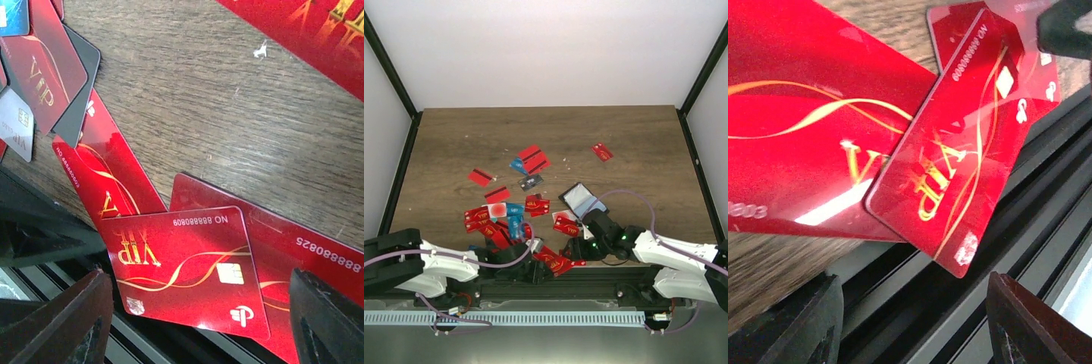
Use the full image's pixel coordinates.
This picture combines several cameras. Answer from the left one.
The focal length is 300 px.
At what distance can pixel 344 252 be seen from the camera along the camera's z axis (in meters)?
0.09

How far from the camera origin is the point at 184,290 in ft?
0.43

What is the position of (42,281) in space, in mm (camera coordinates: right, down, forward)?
(-103, 74, 223)

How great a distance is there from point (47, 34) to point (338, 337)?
0.18 meters

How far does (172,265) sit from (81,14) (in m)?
0.12

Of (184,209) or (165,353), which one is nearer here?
(184,209)

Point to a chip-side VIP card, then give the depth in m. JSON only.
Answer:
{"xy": [182, 269], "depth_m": 0.131}

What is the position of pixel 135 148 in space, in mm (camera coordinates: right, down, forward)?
(-20, -15, 134)

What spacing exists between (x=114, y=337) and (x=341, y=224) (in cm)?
15.1

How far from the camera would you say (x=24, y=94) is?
18.1 centimetres

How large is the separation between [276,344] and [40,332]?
86 millimetres

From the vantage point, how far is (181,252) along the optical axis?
12.9 cm

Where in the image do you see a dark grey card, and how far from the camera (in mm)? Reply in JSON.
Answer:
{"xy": [71, 116], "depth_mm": 157}

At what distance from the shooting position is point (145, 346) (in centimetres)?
15.9

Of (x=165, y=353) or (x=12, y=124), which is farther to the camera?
(x=12, y=124)

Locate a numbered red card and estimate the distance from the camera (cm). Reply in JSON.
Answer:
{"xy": [318, 265], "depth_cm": 9.3}

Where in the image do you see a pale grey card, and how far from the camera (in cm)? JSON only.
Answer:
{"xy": [11, 125], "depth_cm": 20.0}

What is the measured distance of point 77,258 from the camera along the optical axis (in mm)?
198

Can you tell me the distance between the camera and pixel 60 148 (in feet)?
0.56

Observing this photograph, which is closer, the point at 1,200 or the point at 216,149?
the point at 216,149

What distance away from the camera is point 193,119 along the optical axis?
4.41 inches
